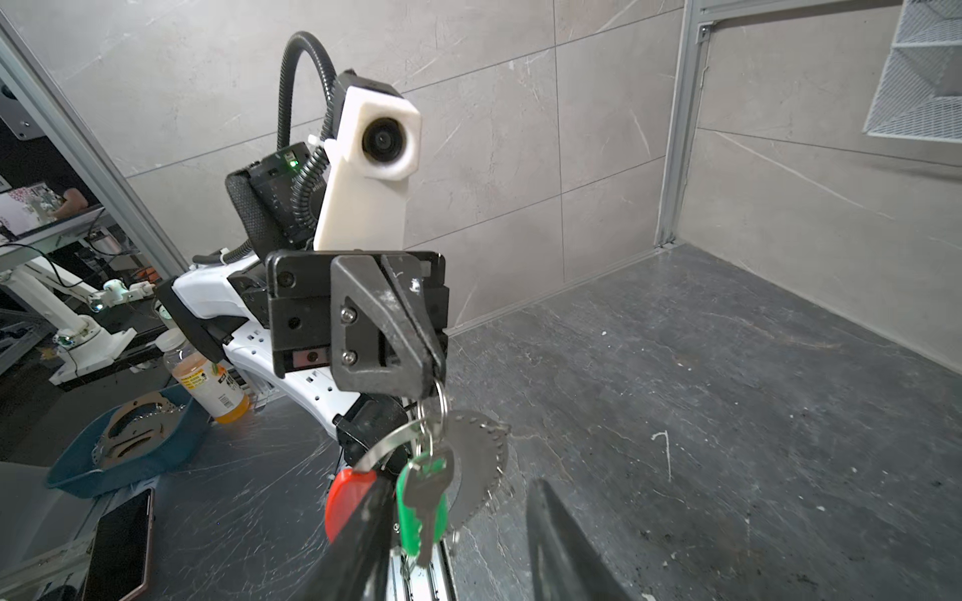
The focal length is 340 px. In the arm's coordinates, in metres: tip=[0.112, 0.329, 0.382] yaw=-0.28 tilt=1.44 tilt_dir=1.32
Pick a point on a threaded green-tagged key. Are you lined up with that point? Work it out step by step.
Threaded green-tagged key: pixel (416, 527)
Where the gripper would land, going straight down: below the picture
Error right in the picture ≈ -0.017 m
Error up in the picture ≈ 0.002 m
Picture right, in the arm's axes = (cos(yaw), sin(yaw)) = (cos(-0.28), sin(-0.28)) = (0.961, -0.276)
Picture up, in the arm's axes = (-sin(yaw), cos(yaw)) = (0.276, 0.961)
Move = error right × picture right + error up × picture up = -0.017 × (0.961, -0.276) + 0.002 × (0.276, 0.961) = (-0.016, 0.007) m
Goal = tip + move = (0.112, 0.329) + (-0.016, 0.007) = (0.096, 0.336) m
Length of the move = √((-0.016)² + 0.007²) = 0.017 m
Lined up (within 0.02 m)? 0.017 < 0.02, so yes
